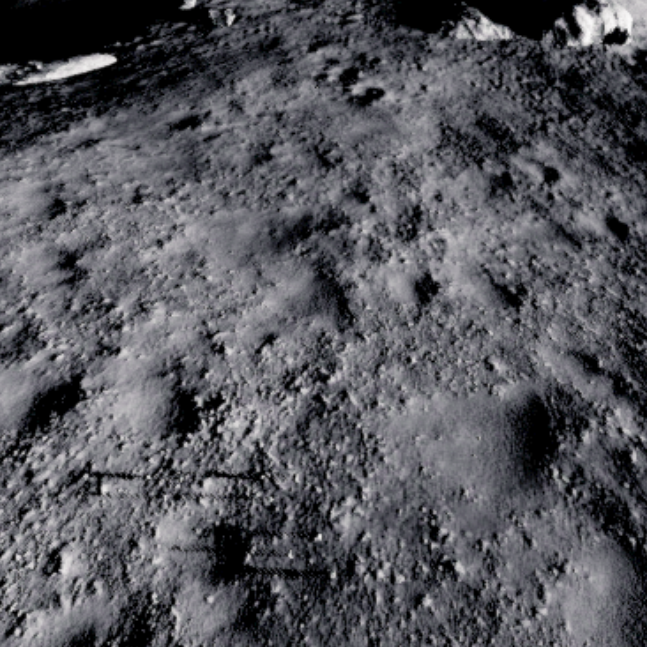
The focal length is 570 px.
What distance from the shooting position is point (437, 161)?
998cm

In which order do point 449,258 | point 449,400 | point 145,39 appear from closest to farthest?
point 449,400 < point 449,258 < point 145,39

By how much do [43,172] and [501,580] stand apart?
788 centimetres

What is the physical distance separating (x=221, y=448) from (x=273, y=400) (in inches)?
27.0

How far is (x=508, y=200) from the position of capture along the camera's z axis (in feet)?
29.8

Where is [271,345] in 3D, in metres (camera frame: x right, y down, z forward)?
(-0.51, 0.23, 5.67)

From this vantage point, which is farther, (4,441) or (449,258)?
(449,258)

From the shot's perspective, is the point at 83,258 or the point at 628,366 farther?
the point at 83,258

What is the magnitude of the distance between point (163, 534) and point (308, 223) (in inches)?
190

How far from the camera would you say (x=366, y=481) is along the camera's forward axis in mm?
4438

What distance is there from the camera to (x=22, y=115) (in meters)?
10.1

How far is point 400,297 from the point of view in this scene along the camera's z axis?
259 inches

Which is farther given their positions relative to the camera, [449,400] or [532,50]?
[532,50]

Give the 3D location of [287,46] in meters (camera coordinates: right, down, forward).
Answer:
(-0.87, -6.94, 14.50)

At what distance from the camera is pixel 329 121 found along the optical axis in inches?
436

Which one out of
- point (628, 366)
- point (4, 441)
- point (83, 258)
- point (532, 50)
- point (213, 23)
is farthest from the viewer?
point (532, 50)

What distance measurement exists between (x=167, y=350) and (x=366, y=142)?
646 cm

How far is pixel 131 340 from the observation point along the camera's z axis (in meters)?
5.52

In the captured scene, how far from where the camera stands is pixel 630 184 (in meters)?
10.2

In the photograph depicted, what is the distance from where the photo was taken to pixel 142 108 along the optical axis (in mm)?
10803

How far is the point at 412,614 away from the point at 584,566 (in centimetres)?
132

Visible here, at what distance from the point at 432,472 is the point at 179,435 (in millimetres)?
2079

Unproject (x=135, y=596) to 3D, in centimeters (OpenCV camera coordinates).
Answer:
(-120, 175, 363)
